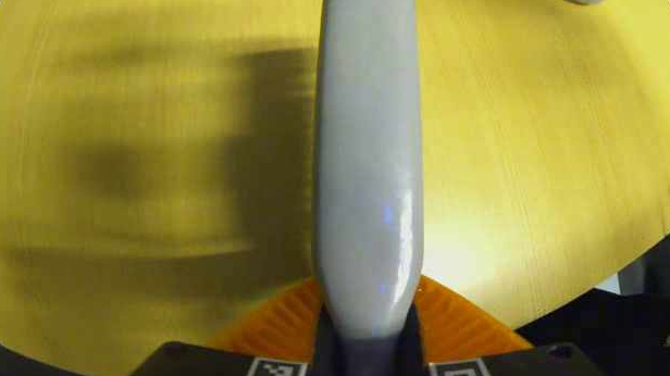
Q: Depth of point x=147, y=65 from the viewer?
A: about 0.169 meters
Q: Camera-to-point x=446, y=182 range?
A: about 0.193 meters
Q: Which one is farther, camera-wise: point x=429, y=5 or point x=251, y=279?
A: point x=429, y=5
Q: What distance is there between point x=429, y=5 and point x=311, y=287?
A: about 0.216 meters
